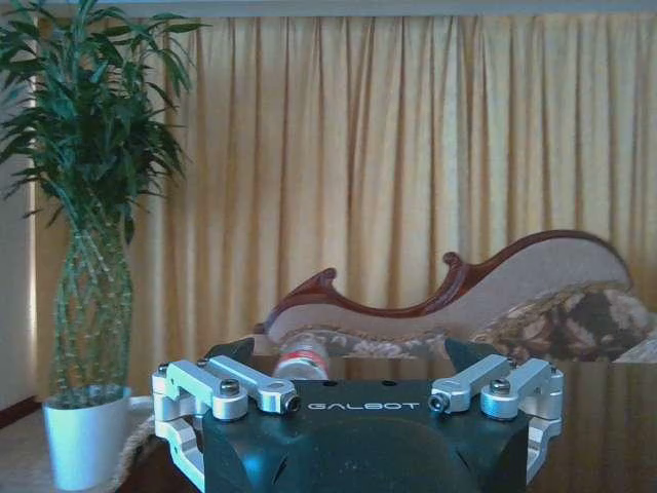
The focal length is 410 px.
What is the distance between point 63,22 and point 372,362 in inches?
105.53

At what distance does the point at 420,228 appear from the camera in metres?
2.35

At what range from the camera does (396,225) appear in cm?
238.3

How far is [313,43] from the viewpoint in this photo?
7.802 ft

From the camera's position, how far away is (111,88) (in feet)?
5.97

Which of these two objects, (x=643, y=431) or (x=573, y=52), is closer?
(x=643, y=431)

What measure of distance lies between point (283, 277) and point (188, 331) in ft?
2.07

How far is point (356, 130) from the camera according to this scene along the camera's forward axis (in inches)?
93.54

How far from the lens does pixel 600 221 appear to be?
235.1 centimetres

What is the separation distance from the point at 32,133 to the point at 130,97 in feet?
1.34

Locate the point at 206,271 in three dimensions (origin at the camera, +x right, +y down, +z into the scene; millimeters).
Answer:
(-733, 120, 2403)

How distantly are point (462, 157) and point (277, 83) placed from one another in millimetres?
1167

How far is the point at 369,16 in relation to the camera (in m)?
2.37

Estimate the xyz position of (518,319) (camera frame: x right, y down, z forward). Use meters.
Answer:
(0.740, 0.269, 1.582)

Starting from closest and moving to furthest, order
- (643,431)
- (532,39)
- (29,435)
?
(643,431) < (29,435) < (532,39)

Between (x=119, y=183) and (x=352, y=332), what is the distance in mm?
1176

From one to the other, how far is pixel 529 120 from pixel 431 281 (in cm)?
111.5

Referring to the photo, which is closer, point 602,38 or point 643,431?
point 643,431

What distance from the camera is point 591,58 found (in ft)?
7.73

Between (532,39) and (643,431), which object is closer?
(643,431)

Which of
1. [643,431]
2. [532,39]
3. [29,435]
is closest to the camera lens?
[643,431]

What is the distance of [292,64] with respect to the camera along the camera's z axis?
238.2 centimetres

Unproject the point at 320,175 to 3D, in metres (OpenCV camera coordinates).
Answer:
(-0.056, -0.450, 2.389)
